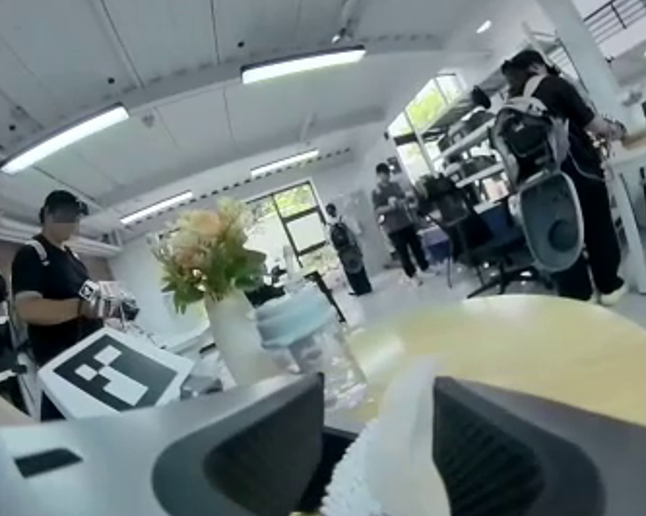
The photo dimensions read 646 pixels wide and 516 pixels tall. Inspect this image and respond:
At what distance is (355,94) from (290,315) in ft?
14.20

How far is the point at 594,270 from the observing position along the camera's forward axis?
115.6 centimetres

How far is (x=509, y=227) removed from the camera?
197.8 cm

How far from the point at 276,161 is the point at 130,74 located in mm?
2692

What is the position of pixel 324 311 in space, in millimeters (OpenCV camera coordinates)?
(2, 61, 335)

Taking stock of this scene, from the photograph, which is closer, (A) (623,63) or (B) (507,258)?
(B) (507,258)

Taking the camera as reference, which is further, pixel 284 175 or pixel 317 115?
pixel 284 175

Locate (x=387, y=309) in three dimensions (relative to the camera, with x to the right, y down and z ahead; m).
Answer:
(0.695, 0.578, 3.154)

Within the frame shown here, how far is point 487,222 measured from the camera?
211.7 cm

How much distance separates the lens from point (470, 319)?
42.0 cm

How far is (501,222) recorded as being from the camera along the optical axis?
202.1 centimetres

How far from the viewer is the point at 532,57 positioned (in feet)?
3.68

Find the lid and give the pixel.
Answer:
(388, 482)

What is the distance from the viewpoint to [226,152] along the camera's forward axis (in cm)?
424.7

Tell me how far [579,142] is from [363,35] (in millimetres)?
2612

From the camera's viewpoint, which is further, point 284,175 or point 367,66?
point 284,175

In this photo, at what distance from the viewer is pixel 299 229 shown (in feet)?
16.08

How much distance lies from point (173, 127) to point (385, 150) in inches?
131.60
